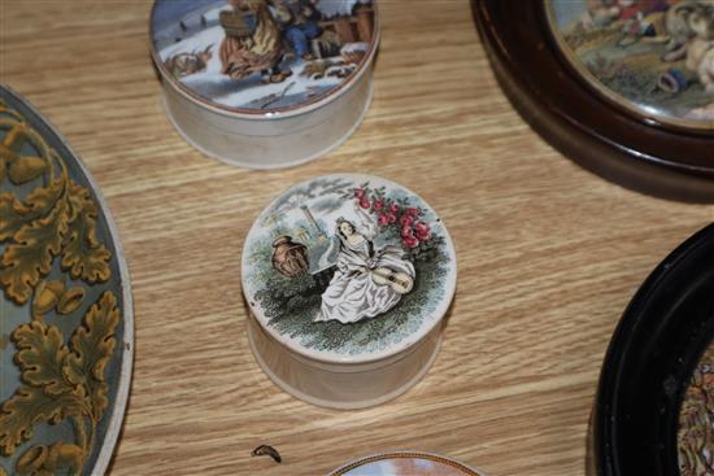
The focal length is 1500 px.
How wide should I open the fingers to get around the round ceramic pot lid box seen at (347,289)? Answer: I'd say 4.0 inches.
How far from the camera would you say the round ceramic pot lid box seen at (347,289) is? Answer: Maybe 28.4 inches.
